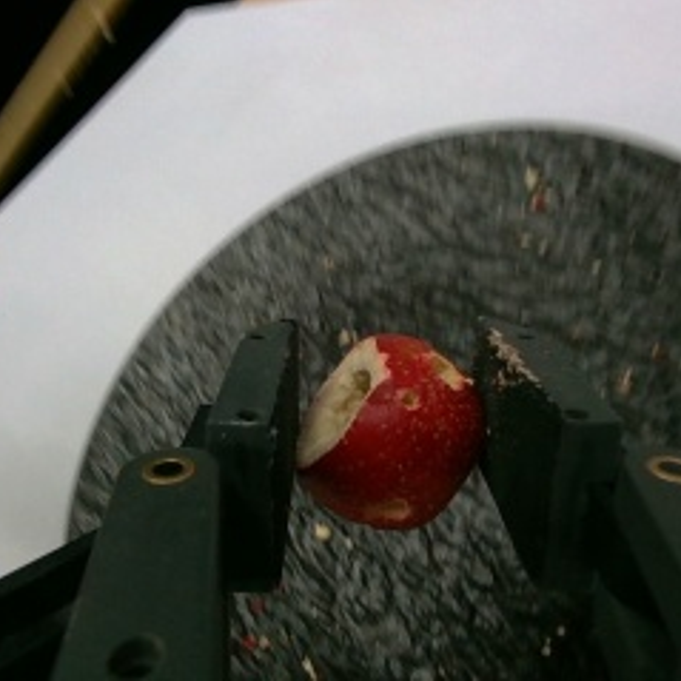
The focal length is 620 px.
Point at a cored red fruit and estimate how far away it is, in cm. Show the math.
Position in the image: (391, 423)
Edges: (335, 510), (446, 362)
Size in pixels = √((446 - 335)² + (510 - 362)²) = 185 px
Actual size ≈ 2.8 cm
Distance from the camera = focal length · actual size / size in pixels = 620 · 2.8 / 185 = 9.4 cm
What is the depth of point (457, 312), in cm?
18.5
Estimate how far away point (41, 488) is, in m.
0.249
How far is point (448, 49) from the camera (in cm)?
29.3
